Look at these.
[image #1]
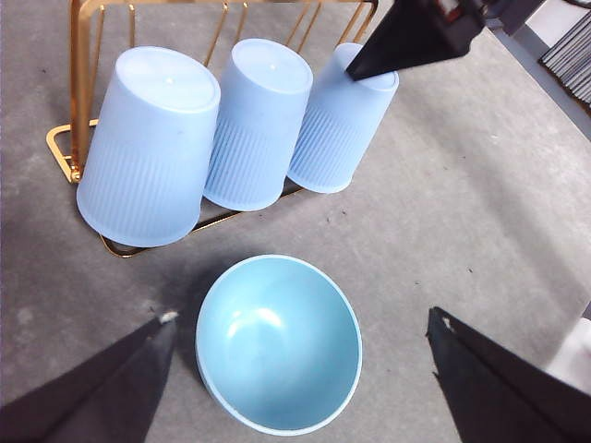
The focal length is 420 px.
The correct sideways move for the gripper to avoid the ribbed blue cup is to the right.
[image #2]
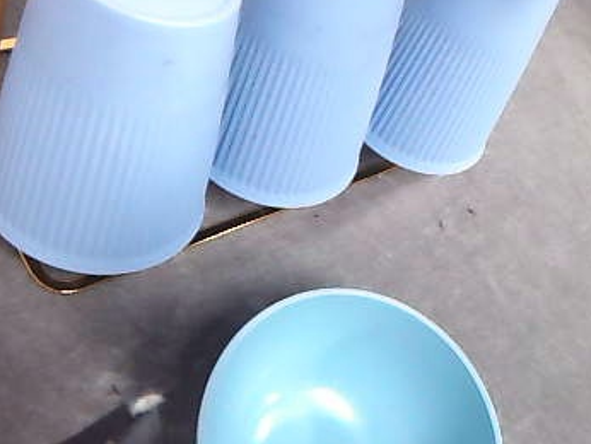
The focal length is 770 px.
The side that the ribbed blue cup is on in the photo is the left.
